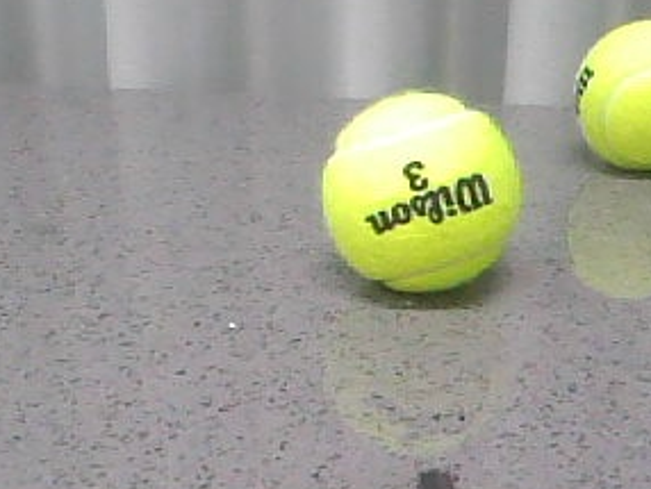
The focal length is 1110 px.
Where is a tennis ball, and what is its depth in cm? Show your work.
Pixel: (422, 176)
Edge pixels: (422, 92), (422, 289)
Apparent span = 289 - 92 = 197 px
Actual span ≈ 6.7 cm
Distance = focal length · actual span / apparent span = 1110 · 6.7 / 197 = 37.8 cm
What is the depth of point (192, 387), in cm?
32.7
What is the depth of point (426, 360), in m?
0.346
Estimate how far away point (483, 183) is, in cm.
36.3
